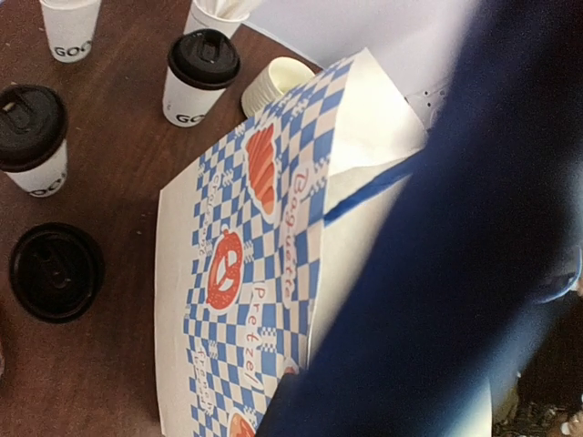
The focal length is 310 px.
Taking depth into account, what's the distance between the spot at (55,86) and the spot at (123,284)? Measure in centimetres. ~28.7 cm
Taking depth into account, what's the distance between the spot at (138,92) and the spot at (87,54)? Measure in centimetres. ~11.2 cm
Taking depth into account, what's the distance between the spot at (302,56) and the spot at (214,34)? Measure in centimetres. ~37.2 cm
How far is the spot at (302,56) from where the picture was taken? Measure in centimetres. ~62.2 cm
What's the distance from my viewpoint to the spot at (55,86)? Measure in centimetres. ~29.3 cm
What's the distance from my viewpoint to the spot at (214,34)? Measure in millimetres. ~303 mm
